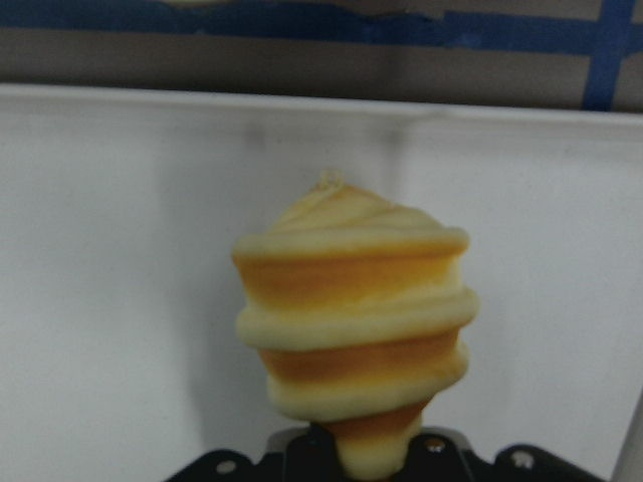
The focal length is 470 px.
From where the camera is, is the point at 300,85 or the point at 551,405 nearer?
the point at 300,85

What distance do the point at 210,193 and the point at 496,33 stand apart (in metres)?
0.100

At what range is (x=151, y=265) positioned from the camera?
0.525 feet

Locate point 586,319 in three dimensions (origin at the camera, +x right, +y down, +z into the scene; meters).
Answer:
(0.097, 0.029, 0.172)

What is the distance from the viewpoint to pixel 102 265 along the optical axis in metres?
0.160

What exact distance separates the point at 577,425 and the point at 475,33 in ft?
0.513

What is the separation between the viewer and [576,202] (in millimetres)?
156

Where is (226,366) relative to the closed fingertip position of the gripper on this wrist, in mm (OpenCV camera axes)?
(-48, -11, 15)

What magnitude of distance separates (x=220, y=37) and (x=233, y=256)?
6.8 centimetres

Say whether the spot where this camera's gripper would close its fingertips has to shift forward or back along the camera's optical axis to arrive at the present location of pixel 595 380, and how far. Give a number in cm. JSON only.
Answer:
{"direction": "forward", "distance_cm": 2.1}

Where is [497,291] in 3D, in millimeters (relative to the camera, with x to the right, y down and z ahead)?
(62, 18, 167)

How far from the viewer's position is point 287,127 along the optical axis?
0.475ft

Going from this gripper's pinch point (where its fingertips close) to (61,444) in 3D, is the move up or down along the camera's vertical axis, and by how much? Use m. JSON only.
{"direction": "down", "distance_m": 0.024}

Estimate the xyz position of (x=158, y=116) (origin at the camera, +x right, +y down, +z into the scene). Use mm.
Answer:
(-50, -38, 142)

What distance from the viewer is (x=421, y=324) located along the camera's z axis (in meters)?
0.108

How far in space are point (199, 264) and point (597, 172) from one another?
0.136 meters

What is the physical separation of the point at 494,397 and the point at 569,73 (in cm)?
12.0

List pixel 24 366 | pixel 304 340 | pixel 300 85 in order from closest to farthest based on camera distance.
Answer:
pixel 304 340
pixel 300 85
pixel 24 366

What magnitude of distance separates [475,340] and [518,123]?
0.080 m

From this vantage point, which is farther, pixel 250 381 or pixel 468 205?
pixel 250 381

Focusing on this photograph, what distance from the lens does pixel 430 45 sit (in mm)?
139

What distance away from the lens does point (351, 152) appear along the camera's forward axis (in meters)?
0.148

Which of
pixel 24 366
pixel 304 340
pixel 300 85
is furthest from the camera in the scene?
pixel 24 366

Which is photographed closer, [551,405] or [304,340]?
[304,340]

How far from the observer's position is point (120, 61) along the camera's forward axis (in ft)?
0.453

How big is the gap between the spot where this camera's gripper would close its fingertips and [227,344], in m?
0.052

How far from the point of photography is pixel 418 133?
0.146 metres
